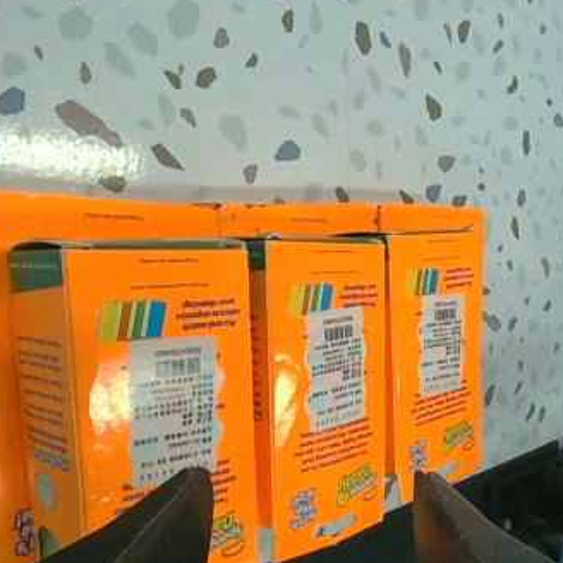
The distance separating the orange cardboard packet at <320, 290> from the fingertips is 135 mm.
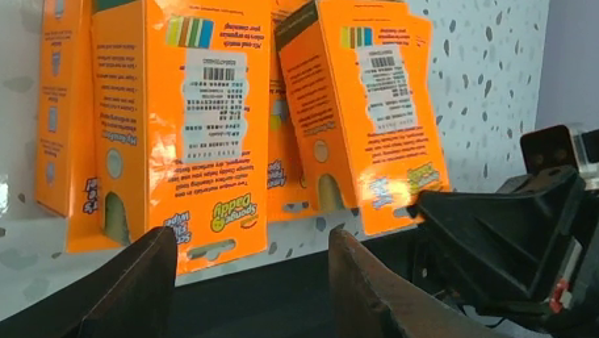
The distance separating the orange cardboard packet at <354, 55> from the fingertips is 167 mm.
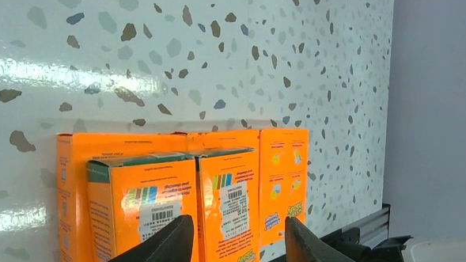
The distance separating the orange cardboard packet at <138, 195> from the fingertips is 103 mm.
